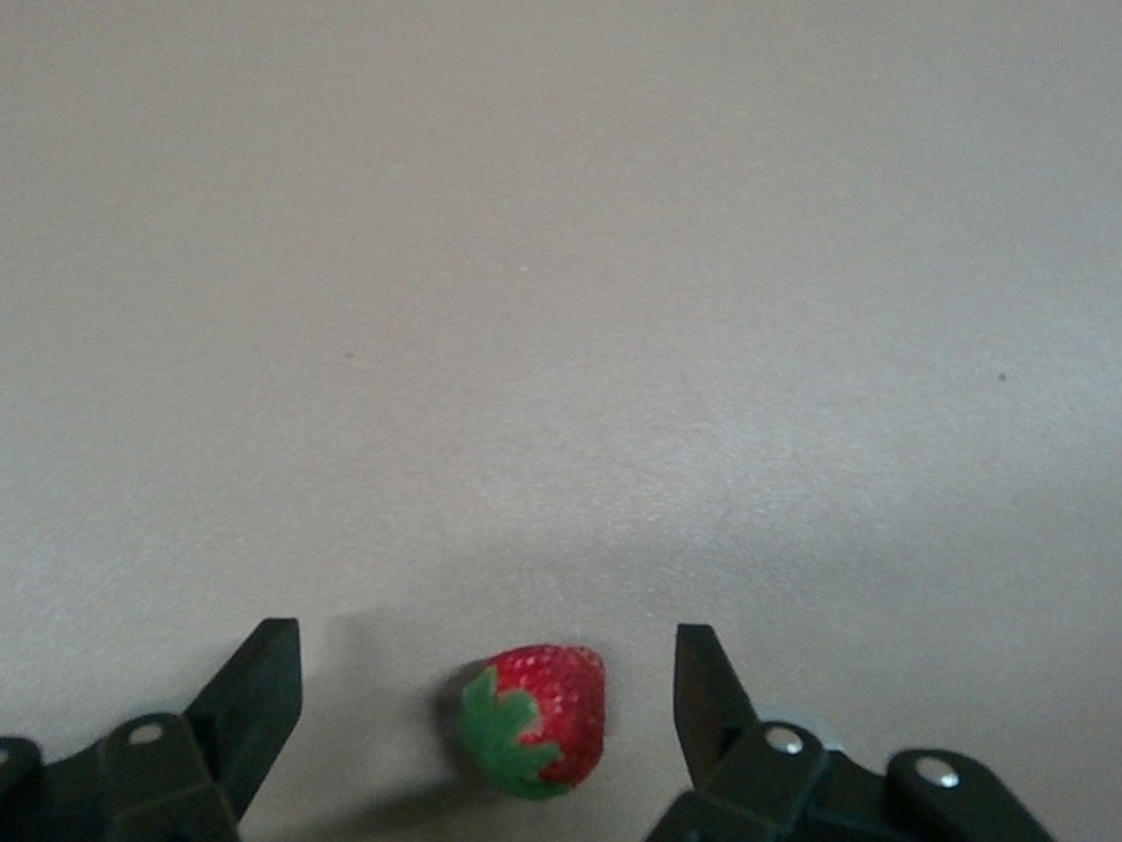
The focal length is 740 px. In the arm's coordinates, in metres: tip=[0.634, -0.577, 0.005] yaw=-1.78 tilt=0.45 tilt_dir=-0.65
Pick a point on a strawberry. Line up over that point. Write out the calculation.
Strawberry: at (534, 704)
Going straight down, the gripper lands at: (487, 673)
Error right in the picture ≈ 0.006 m
Error up in the picture ≈ -0.006 m
Picture right, in the arm's axes = (cos(yaw), sin(yaw)) = (cos(-1.78), sin(-1.78)) = (-0.208, -0.978)
Picture up, in the arm's axes = (-sin(yaw), cos(yaw)) = (0.978, -0.208)
Move = error right × picture right + error up × picture up = 0.006 × (-0.208, -0.978) + (-0.006) × (0.978, -0.208) = (-0.007, -0.005) m
Goal = tip + move = (0.634, -0.577) + (-0.007, -0.005) = (0.627, -0.582) m
Distance to move = √((-0.007)² + (-0.005)²) = 0.009 m
Already lined up (within 0.02 m)? 0.009 < 0.02, so yes
